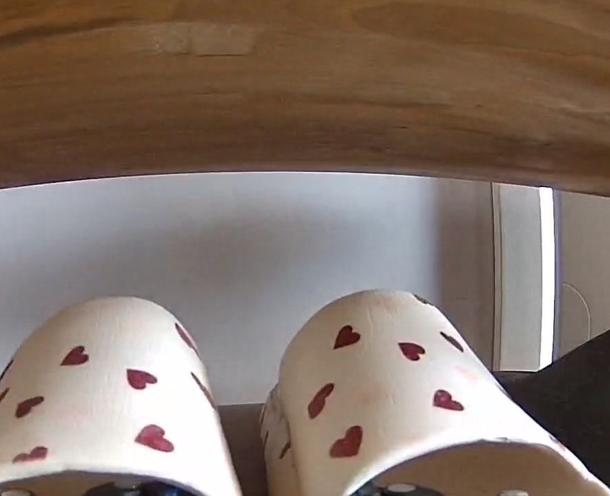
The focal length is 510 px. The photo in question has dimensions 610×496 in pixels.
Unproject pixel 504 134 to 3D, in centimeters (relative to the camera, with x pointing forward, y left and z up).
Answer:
(25.2, -10.4, 6.3)

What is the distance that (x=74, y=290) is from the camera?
0.421 m

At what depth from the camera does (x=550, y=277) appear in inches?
18.18

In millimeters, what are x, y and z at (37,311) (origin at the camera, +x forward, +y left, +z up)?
(413, 240, -49)

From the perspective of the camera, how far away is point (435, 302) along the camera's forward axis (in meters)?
0.465

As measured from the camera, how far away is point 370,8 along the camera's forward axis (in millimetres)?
131

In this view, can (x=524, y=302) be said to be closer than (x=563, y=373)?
No

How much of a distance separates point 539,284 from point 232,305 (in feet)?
0.959

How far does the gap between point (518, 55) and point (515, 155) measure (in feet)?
0.510

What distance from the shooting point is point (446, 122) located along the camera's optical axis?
9.44 inches

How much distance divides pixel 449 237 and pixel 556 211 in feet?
0.397

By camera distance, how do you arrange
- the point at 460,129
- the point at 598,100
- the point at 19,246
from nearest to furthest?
the point at 598,100
the point at 460,129
the point at 19,246

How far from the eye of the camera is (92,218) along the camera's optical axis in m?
0.424

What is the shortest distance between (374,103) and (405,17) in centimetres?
8.3

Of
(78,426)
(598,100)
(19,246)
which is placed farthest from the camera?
(19,246)

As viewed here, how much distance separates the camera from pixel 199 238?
437 millimetres

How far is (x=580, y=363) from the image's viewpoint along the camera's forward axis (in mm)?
194

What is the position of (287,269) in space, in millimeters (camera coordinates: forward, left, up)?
(447, 15, -19)

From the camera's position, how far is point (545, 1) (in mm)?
115

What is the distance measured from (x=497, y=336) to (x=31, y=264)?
1.433 feet

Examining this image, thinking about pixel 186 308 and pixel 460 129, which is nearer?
pixel 460 129

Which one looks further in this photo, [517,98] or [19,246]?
[19,246]

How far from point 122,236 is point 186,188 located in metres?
0.069
